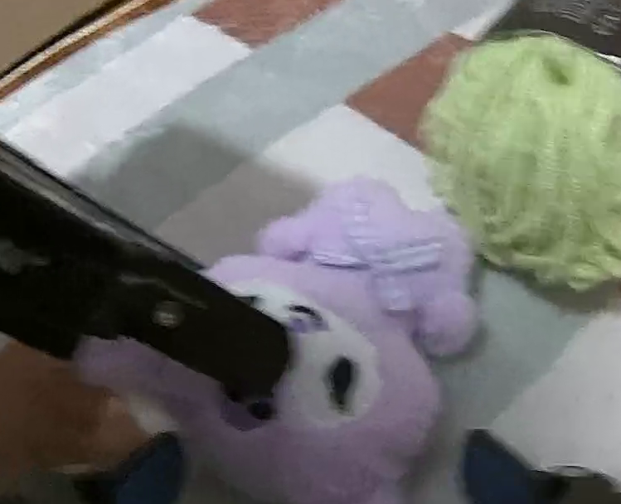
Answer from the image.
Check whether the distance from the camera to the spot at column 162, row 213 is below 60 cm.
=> Yes
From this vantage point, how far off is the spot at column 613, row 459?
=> ~14.8 cm
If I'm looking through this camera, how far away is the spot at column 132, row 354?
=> ~15.1 cm
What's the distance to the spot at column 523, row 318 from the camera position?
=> ~17.9 cm
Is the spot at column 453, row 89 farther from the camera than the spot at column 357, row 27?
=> No
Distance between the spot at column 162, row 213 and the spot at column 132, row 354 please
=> ~9.5 cm
